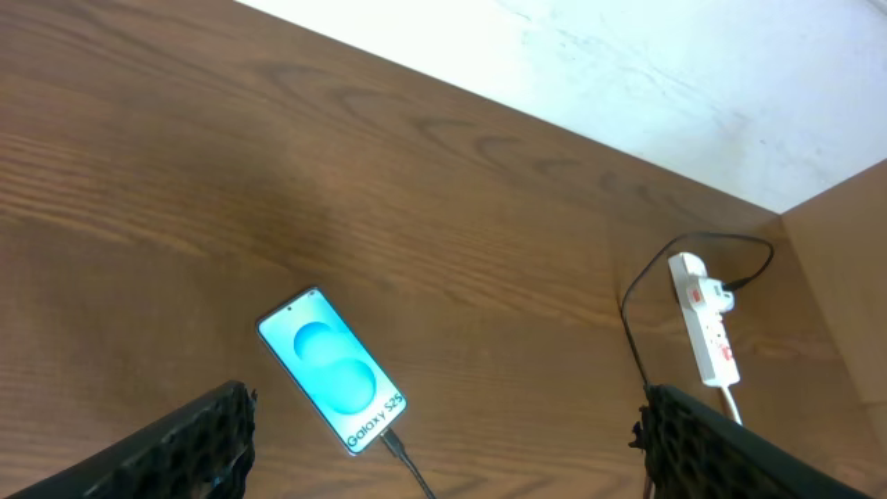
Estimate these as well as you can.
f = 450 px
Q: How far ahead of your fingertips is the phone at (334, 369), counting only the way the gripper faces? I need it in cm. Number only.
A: 24.8
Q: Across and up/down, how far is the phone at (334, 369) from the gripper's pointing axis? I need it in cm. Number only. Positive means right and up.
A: [-10.2, -20.4]
